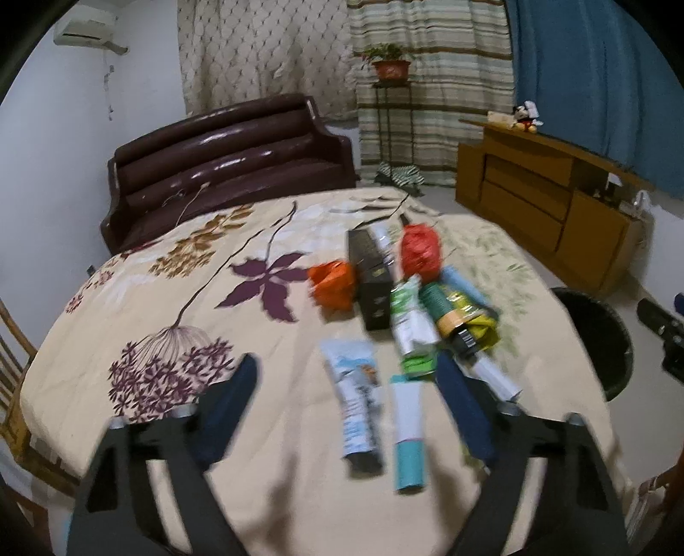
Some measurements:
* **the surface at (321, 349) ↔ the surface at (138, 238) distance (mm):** 1633
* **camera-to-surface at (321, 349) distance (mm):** 211
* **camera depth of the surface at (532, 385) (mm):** 157
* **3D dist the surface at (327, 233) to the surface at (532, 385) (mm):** 311
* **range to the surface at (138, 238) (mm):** 1205
